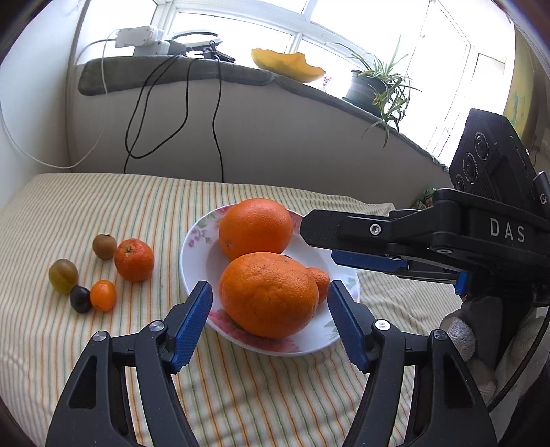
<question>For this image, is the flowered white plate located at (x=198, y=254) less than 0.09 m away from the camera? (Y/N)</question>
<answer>N.</answer>
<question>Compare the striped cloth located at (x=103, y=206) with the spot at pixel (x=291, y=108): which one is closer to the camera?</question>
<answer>The striped cloth located at (x=103, y=206).</answer>
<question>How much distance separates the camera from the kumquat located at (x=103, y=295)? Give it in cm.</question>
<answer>12.6 cm.</answer>
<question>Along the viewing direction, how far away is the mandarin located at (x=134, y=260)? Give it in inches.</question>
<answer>6.0 in.</answer>
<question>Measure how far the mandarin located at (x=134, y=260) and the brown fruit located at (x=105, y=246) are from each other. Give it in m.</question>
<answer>0.046 m.</answer>
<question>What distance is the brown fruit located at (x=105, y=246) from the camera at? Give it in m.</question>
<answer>0.157 m.</answer>
